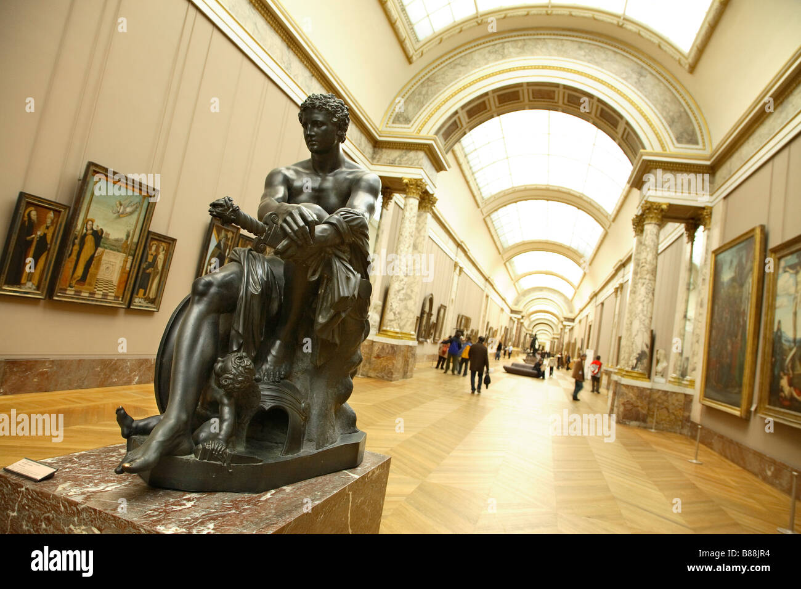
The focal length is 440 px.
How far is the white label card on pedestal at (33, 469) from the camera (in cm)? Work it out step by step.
Endpoints: (4, 468), (56, 470)
Real span ≈ 20.1 cm
Span in the image = √((56 - 4)² + (470 - 468)²) = 52 px
Depth = focal length · real span / span in the image = 440 · 20.1 / 52 = 170.1 cm
